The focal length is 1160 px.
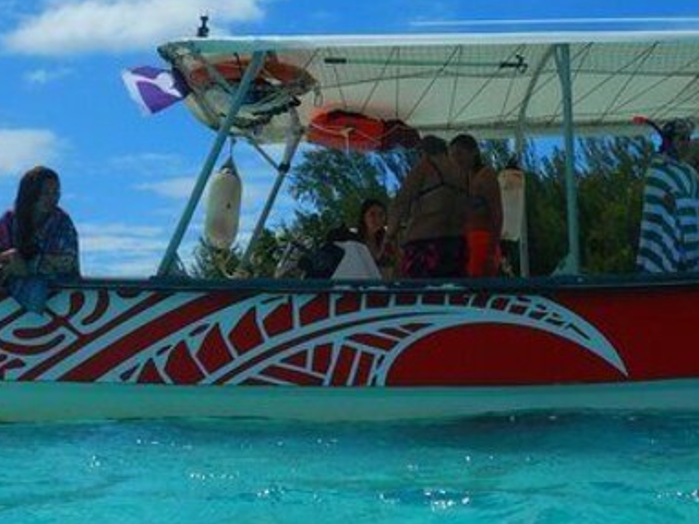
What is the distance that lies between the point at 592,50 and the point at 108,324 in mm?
3381

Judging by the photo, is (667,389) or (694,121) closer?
(667,389)

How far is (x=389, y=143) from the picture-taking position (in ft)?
29.6

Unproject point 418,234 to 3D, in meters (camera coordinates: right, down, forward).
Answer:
(0.42, -0.17, 6.95)

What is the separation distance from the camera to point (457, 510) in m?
3.67

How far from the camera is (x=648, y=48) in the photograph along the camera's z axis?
275 inches

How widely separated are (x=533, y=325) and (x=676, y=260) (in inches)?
37.0

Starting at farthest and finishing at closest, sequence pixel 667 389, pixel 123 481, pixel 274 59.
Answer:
pixel 274 59, pixel 667 389, pixel 123 481

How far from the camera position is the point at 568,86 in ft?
21.7

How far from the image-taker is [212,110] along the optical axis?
786cm

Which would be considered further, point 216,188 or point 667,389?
point 216,188

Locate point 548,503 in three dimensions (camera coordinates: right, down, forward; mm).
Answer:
(638, 772, 3680)

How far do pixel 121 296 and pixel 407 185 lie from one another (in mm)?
1806

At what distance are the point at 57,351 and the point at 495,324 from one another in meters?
2.63

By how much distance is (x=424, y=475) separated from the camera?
449 cm

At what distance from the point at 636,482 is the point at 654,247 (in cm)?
264

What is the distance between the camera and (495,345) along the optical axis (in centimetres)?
635

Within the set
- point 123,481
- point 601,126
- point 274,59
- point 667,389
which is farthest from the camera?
point 601,126

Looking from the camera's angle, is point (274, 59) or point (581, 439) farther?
point (274, 59)

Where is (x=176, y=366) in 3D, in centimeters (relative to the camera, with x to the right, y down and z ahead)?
(-99, 60, 680)

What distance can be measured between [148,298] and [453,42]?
230 cm

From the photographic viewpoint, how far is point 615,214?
15.7m

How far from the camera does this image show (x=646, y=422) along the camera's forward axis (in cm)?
589
